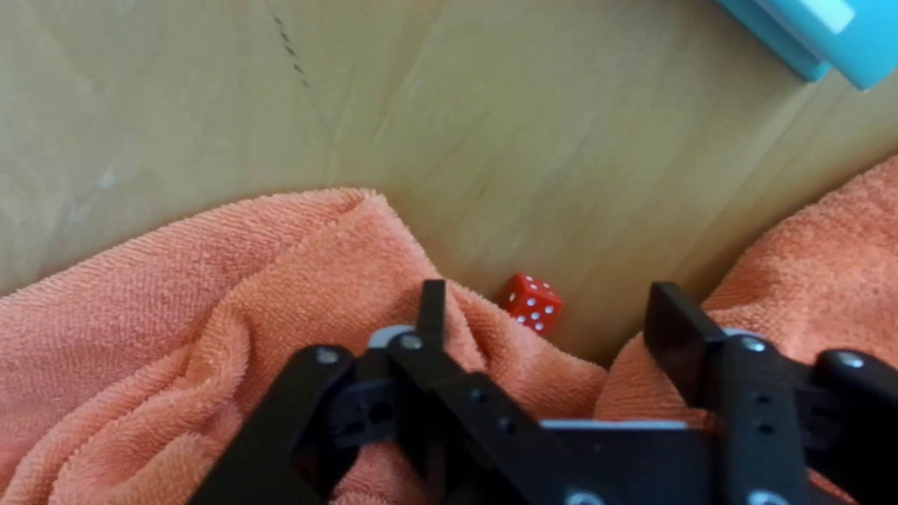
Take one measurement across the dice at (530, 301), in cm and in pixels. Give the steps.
Physical size: about 2.1 cm
Edges: (506, 287), (556, 316)
Apparent size = sqrt((556 - 506)^2 + (316 - 287)^2) = 58 px
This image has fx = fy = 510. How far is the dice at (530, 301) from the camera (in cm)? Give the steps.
Distance = focal length * physical size / apparent size = 510 * 2.1 / 58 = 18.5 cm
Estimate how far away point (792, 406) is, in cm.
9.2
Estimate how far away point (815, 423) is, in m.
0.11
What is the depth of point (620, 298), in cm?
20.1
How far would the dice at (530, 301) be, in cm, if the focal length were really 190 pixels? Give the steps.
Distance = focal length * physical size / apparent size = 190 * 2.1 / 58 = 6.9 cm
